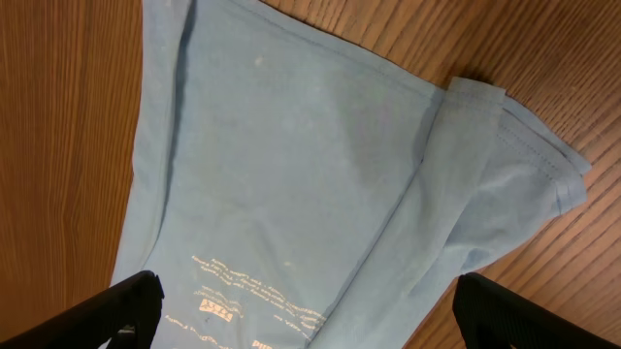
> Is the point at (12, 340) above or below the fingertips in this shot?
below
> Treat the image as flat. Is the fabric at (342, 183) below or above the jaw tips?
above
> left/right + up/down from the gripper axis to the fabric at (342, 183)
0.027 metres right, then 0.042 metres down
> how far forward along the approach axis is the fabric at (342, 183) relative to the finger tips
0.156 metres
